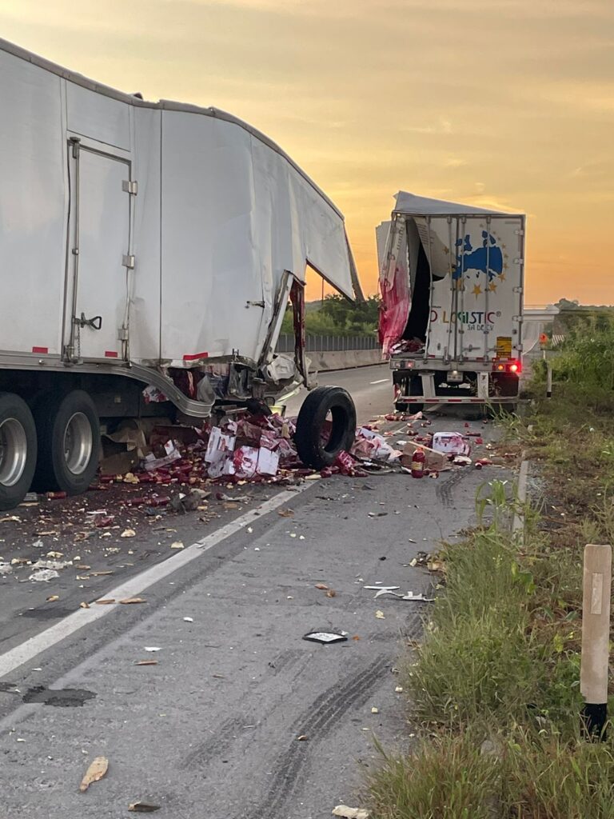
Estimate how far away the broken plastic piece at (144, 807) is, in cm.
361.9
